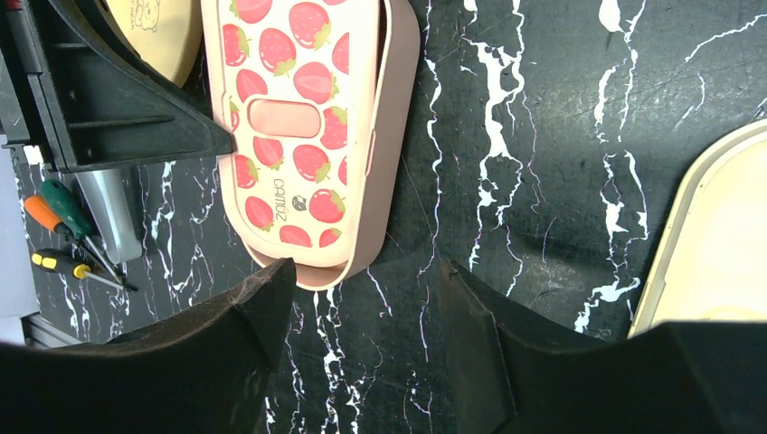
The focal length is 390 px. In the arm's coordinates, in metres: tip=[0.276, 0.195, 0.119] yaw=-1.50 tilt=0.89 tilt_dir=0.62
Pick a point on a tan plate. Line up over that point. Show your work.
Tan plate: pixel (706, 279)
Spot straight below the gripper: (461, 228)
Error right in the image ~ 0.117 m
Error up in the image ~ -0.012 m
Image right, in the arm's axes = (cos(yaw), sin(yaw)) = (cos(-1.50), sin(-1.50)) = (0.071, -0.997)
Image up, in the arm's axes = (-sin(yaw), cos(yaw)) = (0.997, 0.071)
Move = error right * image right + error up * image up = 0.117 * (0.071, -0.997) + (-0.012) * (0.997, 0.071) = (-0.004, -0.118) m
Goal = tip + move = (0.276, 0.195) + (-0.004, -0.118) = (0.272, 0.077) m
Length of the move = sqrt((-0.004)**2 + (-0.118)**2) = 0.118 m
Lined up before moving (within 0.02 m)? 0.118 >= 0.02, so no
